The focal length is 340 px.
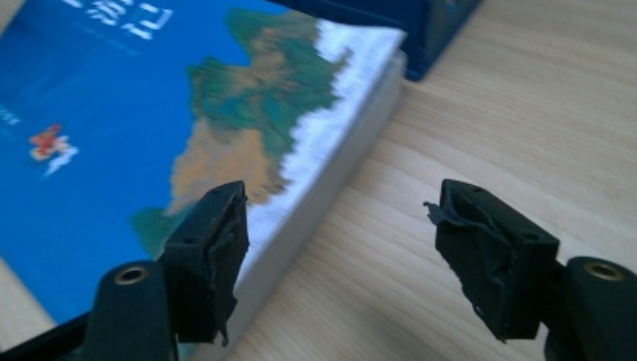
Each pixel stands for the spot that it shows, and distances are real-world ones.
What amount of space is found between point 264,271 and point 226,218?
0.057 metres

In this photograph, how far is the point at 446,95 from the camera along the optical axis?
0.600 ft

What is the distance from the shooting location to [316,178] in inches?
5.17

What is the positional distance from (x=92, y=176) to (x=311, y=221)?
0.333 ft

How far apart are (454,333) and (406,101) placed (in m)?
0.116

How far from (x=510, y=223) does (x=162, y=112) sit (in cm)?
15.2

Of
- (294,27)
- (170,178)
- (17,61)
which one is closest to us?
(170,178)

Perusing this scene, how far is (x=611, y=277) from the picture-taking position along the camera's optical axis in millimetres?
62

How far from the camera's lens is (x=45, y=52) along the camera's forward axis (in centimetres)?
19.9

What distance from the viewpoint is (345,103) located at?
0.140 meters

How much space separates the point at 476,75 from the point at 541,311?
15.0 cm

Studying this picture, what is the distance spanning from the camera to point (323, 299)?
0.142 m

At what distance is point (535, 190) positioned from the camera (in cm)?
14.9

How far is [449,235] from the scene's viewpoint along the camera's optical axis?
8.9cm

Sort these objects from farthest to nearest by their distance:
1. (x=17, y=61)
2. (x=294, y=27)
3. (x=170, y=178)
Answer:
(x=17, y=61) > (x=294, y=27) > (x=170, y=178)

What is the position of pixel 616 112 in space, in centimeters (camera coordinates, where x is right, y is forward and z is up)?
(14.2, 16.2, 3.2)

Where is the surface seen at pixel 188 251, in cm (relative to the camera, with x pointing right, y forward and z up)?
(-2.5, 6.4, -1.4)

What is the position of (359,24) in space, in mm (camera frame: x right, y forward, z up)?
(23, 185, 86)

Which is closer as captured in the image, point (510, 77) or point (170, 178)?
point (170, 178)

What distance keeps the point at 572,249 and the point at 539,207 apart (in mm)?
20

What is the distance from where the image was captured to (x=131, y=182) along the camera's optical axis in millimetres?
145

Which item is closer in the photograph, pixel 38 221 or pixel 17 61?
pixel 38 221

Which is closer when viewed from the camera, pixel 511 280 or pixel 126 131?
pixel 511 280
